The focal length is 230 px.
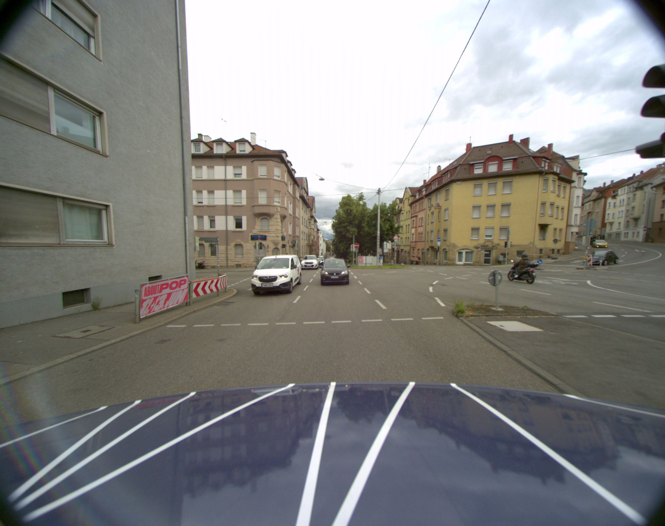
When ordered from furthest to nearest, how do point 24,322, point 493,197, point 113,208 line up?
point 493,197
point 113,208
point 24,322

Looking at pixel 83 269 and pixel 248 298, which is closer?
pixel 83 269

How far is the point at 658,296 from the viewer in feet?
29.8

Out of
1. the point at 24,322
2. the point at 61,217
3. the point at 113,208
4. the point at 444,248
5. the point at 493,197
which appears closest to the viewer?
the point at 24,322

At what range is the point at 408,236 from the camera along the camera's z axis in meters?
57.2

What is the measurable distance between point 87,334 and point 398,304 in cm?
798

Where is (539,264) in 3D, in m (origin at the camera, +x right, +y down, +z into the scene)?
(10.62, -0.04, 12.08)

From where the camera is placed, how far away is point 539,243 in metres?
32.6

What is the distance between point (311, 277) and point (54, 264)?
44.7 ft

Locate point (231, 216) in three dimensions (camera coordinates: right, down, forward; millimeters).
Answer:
(-12918, -6174, 29467)

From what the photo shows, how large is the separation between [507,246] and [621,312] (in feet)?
106

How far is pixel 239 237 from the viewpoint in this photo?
29.7 m

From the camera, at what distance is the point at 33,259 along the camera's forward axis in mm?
5380

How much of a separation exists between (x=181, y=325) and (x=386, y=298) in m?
6.54

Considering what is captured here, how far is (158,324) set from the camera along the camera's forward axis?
6.28m

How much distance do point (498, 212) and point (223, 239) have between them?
37872 mm

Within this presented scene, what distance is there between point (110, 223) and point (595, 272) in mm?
29988

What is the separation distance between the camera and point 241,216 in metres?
29.6

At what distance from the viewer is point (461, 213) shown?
115 ft

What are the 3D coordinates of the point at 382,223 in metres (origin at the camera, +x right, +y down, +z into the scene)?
(7.25, -6.37, 35.12)

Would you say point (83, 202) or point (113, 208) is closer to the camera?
point (83, 202)

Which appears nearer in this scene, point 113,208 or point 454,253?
point 113,208

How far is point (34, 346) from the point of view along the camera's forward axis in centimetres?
452
